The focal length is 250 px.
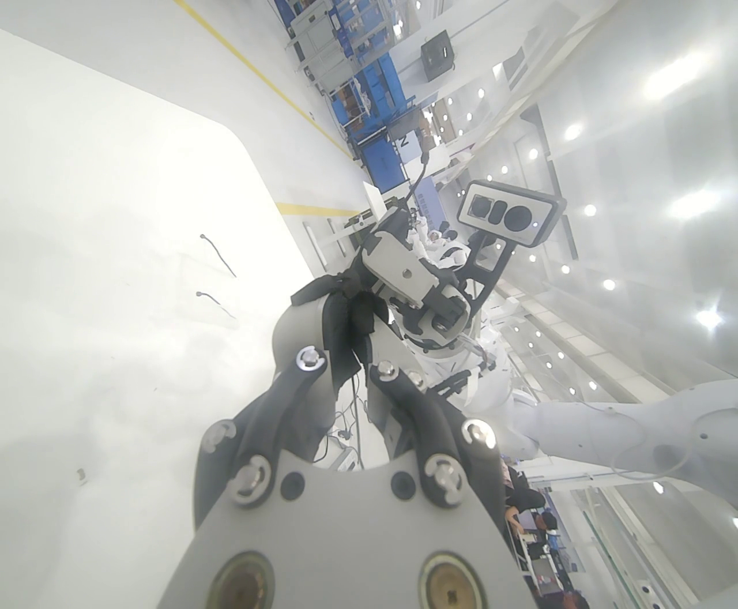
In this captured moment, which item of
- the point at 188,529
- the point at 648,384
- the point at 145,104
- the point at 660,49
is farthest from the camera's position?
the point at 648,384

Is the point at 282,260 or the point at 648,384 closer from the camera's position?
the point at 282,260

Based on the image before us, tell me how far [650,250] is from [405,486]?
19.284 ft

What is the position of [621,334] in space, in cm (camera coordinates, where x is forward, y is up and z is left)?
(480.2, -60.3, -498.1)

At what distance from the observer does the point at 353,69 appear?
4.734m

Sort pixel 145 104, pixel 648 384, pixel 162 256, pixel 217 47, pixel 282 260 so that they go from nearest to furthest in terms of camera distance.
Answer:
pixel 162 256
pixel 145 104
pixel 282 260
pixel 217 47
pixel 648 384

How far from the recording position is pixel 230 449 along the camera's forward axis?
0.069 m

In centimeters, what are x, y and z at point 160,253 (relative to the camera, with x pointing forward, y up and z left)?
(31.9, 6.1, 24.1)

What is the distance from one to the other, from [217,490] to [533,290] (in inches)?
294.49

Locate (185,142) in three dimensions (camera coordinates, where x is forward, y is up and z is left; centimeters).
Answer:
(43.0, 26.6, 28.3)

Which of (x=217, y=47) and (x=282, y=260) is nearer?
(x=282, y=260)

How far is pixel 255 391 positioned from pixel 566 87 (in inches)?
254.90

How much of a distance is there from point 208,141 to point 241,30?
341.1 centimetres

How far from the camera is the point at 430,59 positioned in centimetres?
495.3

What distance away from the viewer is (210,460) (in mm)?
67

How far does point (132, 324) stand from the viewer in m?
0.263

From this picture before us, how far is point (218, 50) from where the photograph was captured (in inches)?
83.15

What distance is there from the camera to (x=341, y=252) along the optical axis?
2.874 metres

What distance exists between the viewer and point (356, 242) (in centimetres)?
328.1

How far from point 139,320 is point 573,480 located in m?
6.401

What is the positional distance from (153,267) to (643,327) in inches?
258.46

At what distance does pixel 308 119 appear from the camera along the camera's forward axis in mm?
3689

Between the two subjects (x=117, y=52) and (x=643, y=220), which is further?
(x=643, y=220)
